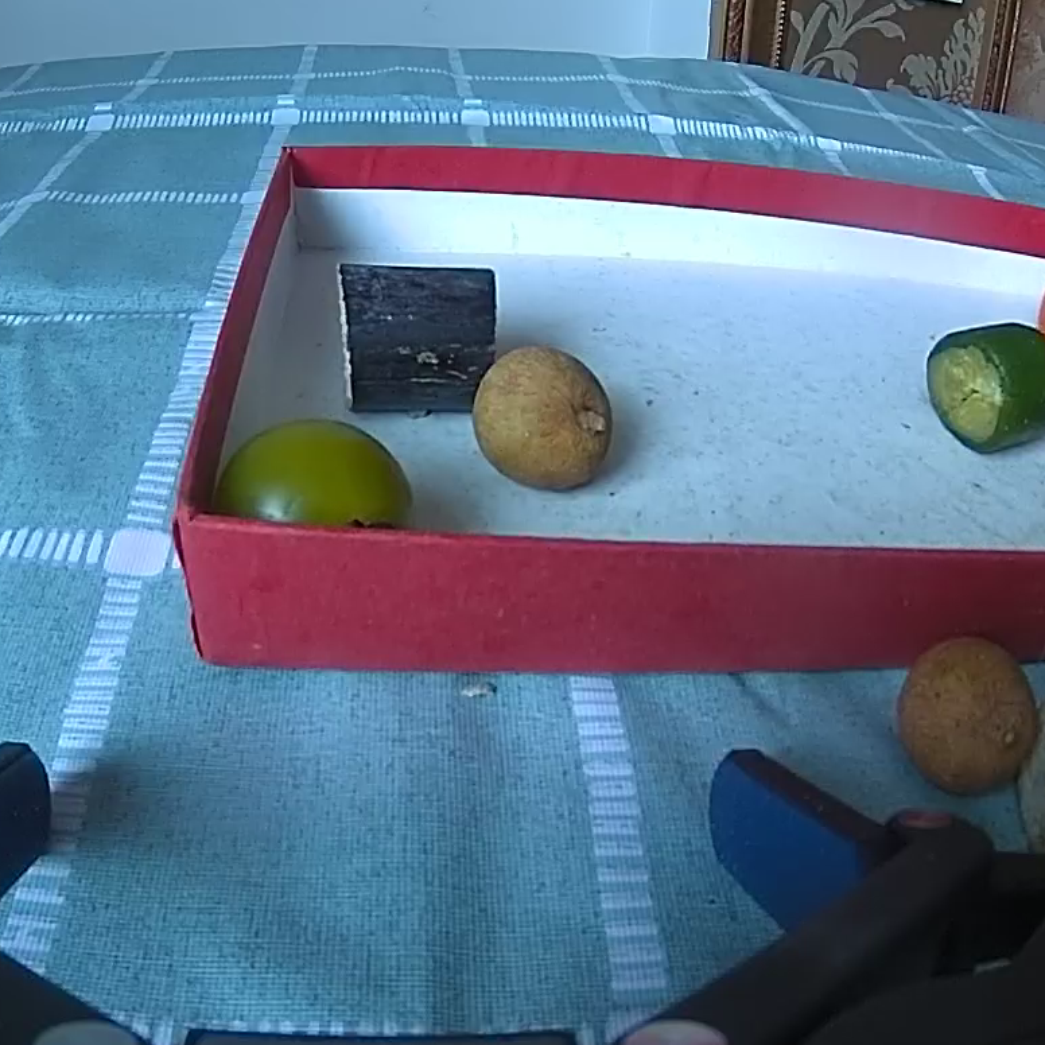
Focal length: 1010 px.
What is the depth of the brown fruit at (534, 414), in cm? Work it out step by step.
True span ≈ 2.9 cm
Endpoints: (475, 395), (609, 440)
Span in the image = √((609 − 475)² + (440 − 395)²) = 141 px
Distance = focal length × true span ÷ span in the image = 1010 × 2.9 ÷ 141 = 20.8 cm
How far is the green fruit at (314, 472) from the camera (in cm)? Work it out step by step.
True span ≈ 3.1 cm
Endpoints: (224, 468), (404, 477)
Span in the image = √((404 − 224)² + (477 − 468)²) = 180 px
Distance = focal length × true span ÷ span in the image = 1010 × 3.1 ÷ 180 = 17.4 cm
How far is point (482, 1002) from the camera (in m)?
0.128
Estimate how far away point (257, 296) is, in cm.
24.2
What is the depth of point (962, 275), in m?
0.310
